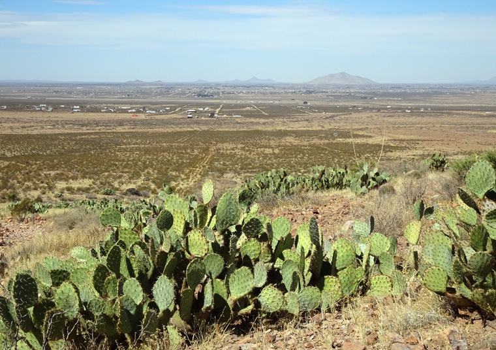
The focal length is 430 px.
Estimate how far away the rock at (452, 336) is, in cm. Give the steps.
Opposite edges: (442, 331), (463, 338)
Real span ≈ 13.7 cm
Apparent span = √((463 − 442)² + (338 − 331)²) = 22 px
Distance from the camera = focal length × real span / apparent span = 430 × 13.7 / 22 = 267.8 cm
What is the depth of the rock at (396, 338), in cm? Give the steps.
Opposite edges: (389, 339), (404, 339)
Real span ≈ 9.3 cm
Apparent span = 404 − 389 = 15 px
Distance from the camera = focal length × real span / apparent span = 430 × 9.3 / 15 = 266.6 cm
